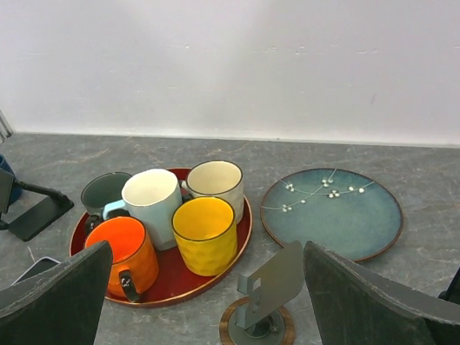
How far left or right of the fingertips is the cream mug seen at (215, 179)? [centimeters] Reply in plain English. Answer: The left-right offset of the cream mug seen at (215, 179) with respect to the end effector is 1.1 cm to the right.
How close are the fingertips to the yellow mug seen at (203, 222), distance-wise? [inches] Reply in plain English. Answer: Right now, the yellow mug seen at (203, 222) is 14.6 in from the gripper tips.
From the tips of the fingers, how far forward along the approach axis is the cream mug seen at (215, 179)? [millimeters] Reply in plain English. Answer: The approach depth from the fingertips to the cream mug seen at (215, 179) is about 302 mm.
